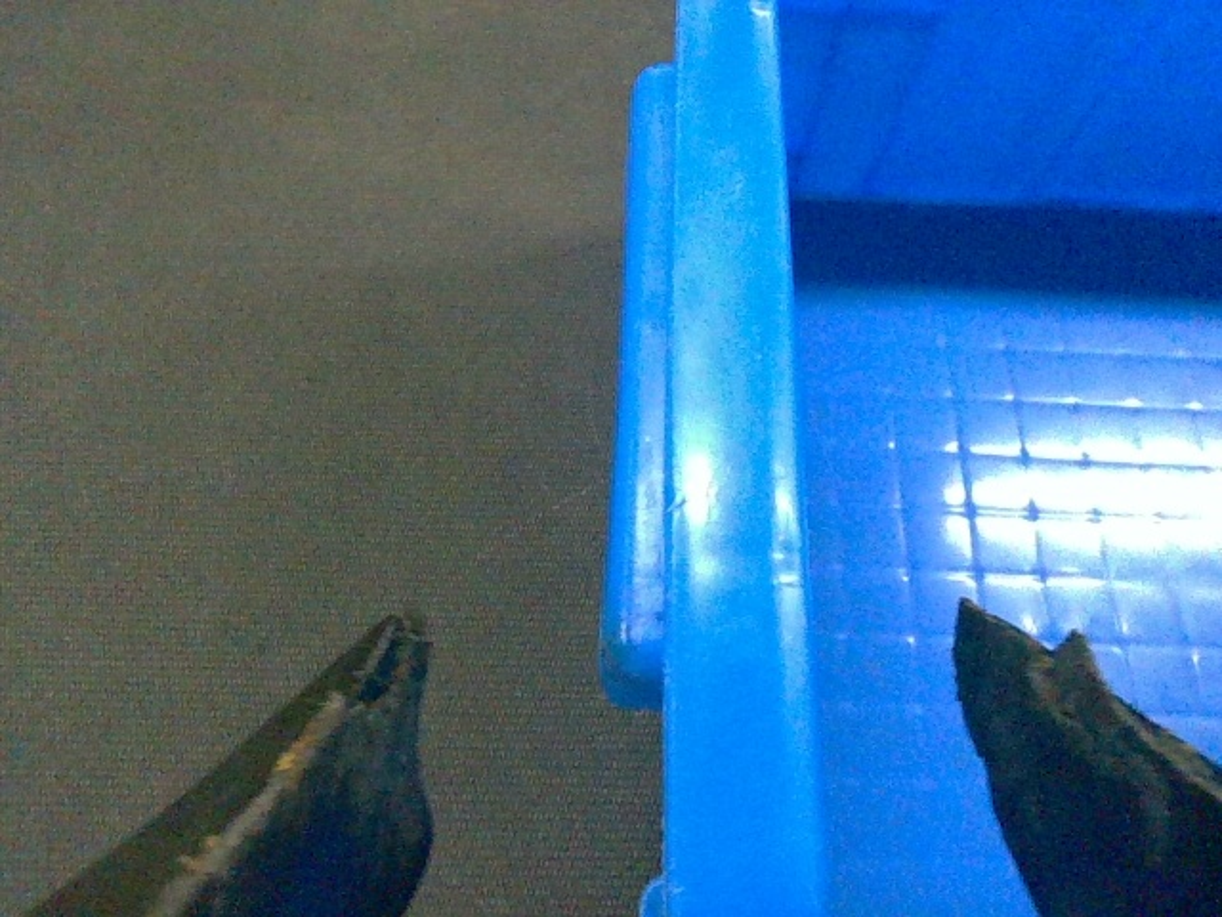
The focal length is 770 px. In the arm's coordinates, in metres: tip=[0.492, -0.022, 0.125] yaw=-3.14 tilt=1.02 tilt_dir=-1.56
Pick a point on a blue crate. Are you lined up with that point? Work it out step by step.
Blue crate: pixel (923, 362)
Going straight down, the gripper lands at: (699, 646)
Offset right in the image ≈ 0.096 m
Offset up in the image ≈ 0.138 m
Image right, in the arm's axes = (cos(yaw), sin(yaw)) = (cos(-3.14), sin(-3.14)) = (-1.000, -0.002)
Image up, in the arm's axes = (-sin(yaw), cos(yaw)) = (0.002, -1.000)
Move = offset right · image right + offset up · image up = 0.096 · (-1.000, -0.002) + 0.138 · (0.002, -1.000) = (-0.096, -0.138) m
Target = tip + move = (0.492, -0.022) + (-0.096, -0.138) = (0.396, -0.160) m
Length of the move = √((-0.096)² + (-0.138)²) = 0.168 m
Lined up (within 0.02 m)? 0.168 ≥ 0.02, so no
